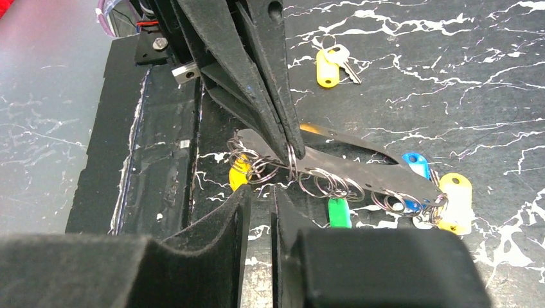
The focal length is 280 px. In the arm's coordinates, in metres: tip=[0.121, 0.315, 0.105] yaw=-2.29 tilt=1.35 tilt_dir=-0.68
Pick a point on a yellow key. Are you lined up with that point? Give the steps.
Yellow key: pixel (237, 176)
Spot straight below the gripper: (282, 227)
Gap right in the image: about -0.038 m
Gap up in the image: about 0.046 m
Image right, in the arm's axes = (cos(yaw), sin(yaw)) = (cos(-2.29), sin(-2.29)) = (-0.659, -0.752)
Image up, in the arm's axes = (-sin(yaw), cos(yaw)) = (0.752, -0.659)
Move = gap right * image right + gap up * image up = -0.038 * (-0.659, -0.752) + 0.046 * (0.752, -0.659) = (0.060, -0.002) m
Target = tip + move = (0.121, 0.315) + (0.060, -0.002) = (0.181, 0.313) m
Length of the move = sqrt(0.060^2 + (-0.002)^2) = 0.060 m
Lined up (within 0.02 m)? 0.060 >= 0.02, so no
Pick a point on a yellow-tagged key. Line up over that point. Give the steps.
Yellow-tagged key: pixel (328, 78)
Spot straight below the gripper: (282, 227)
Gap right in the image: about 0.052 m
Gap up in the image: about 0.141 m
Image right, in the arm's axes = (cos(yaw), sin(yaw)) = (cos(-2.29), sin(-2.29)) = (-0.659, -0.752)
Image up, in the arm's axes = (-sin(yaw), cos(yaw)) = (0.752, -0.659)
Move = gap right * image right + gap up * image up = 0.052 * (-0.659, -0.752) + 0.141 * (0.752, -0.659) = (0.072, -0.132) m
Target = tip + move = (0.121, 0.315) + (0.072, -0.132) = (0.193, 0.183) m
Length of the move = sqrt(0.072^2 + (-0.132)^2) = 0.150 m
Lined up already (within 0.02 m)? 0.150 >= 0.02, so no
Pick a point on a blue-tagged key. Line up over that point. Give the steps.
Blue-tagged key: pixel (415, 160)
Spot straight below the gripper: (282, 227)
Gap right in the image: about 0.113 m
Gap up in the image: about 0.047 m
Image right, in the arm's axes = (cos(yaw), sin(yaw)) = (cos(-2.29), sin(-2.29)) = (-0.659, -0.752)
Image up, in the arm's axes = (-sin(yaw), cos(yaw)) = (0.752, -0.659)
Move = gap right * image right + gap up * image up = 0.113 * (-0.659, -0.752) + 0.047 * (0.752, -0.659) = (-0.039, -0.116) m
Target = tip + move = (0.121, 0.315) + (-0.039, -0.116) = (0.082, 0.199) m
Length of the move = sqrt((-0.039)^2 + (-0.116)^2) = 0.122 m
Lined up already (within 0.02 m)? 0.122 >= 0.02, so no
